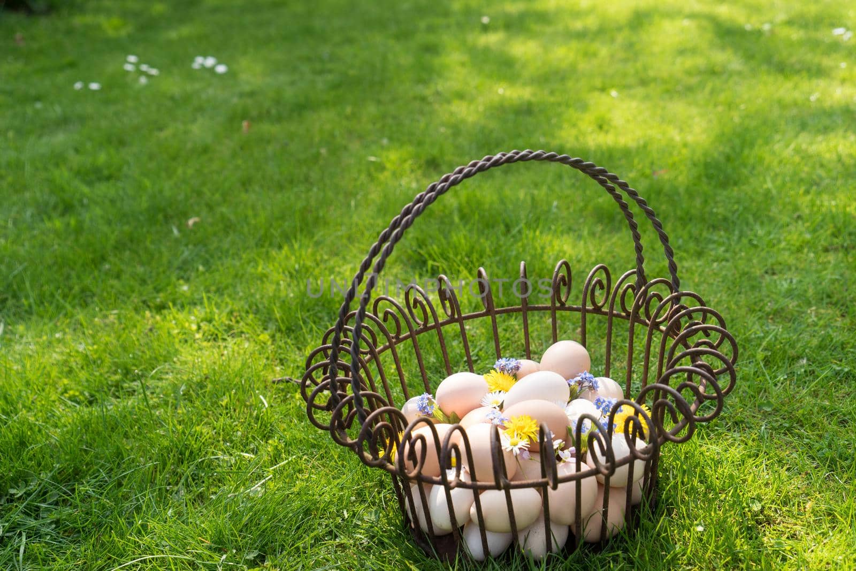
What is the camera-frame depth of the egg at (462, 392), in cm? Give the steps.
Edge pixels: (435, 391), (488, 391)
True size across the line of sight ≈ 5.0 cm
Apparent size = 488 − 435 = 53 px
Focal length ≈ 1520 px
Depth = focal length × true size ÷ apparent size = 1520 × 5.0 ÷ 53 = 143.4 cm
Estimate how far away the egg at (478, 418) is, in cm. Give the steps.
Edge pixels: (461, 419), (496, 410)
True size across the line of sight ≈ 3.4 cm
Apparent size = √((496 − 461)² + (419 − 410)²) = 36 px
Depth = focal length × true size ÷ apparent size = 1520 × 3.4 ÷ 36 = 143.6 cm
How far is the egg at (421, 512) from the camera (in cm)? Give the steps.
Edge pixels: (413, 483), (435, 535)
True size across the line of sight ≈ 5.1 cm
Apparent size = √((435 − 413)² + (535 − 483)²) = 56 px
Depth = focal length × true size ÷ apparent size = 1520 × 5.1 ÷ 56 = 138.4 cm
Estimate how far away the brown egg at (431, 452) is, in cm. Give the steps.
Edge pixels: (436, 424), (423, 475)
True size across the line of sight ≈ 4.8 cm
Apparent size = √((436 − 423)² + (475 − 424)²) = 53 px
Depth = focal length × true size ÷ apparent size = 1520 × 4.8 ÷ 53 = 137.7 cm
